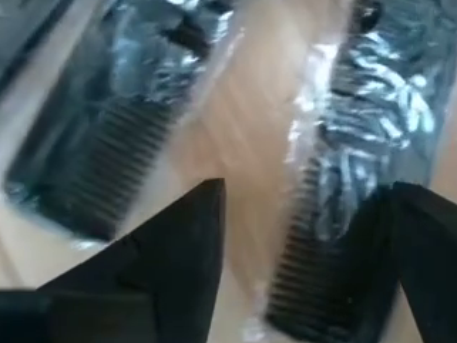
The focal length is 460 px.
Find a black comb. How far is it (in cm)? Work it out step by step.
Pixel: (397, 63)
Endpoints: (329, 93), (441, 127)
Size in the image = √((441 - 329)² + (127 - 93)²) = 117 px
True size ≈ 3.0 cm
Depth = focal length · true size / size in the image = 460 · 3.0 / 117 = 11.8 cm
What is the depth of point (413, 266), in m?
0.091
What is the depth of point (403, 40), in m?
0.117
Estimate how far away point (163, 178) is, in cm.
11.2
